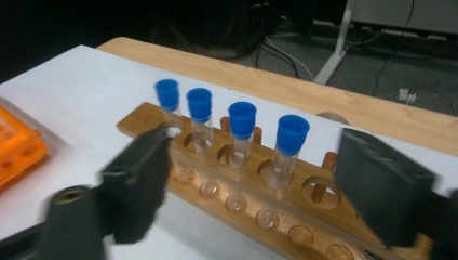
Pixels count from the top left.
Would nudging the blue cap at (242,109) rightward in the camera's view give it more room from the blue-capped test tube at (165,86)? Yes
For a person standing opposite the camera and facing it, which side of the blue cap at (242,109) is the blue-capped test tube at (165,86) on from their point of view, left or right? Right
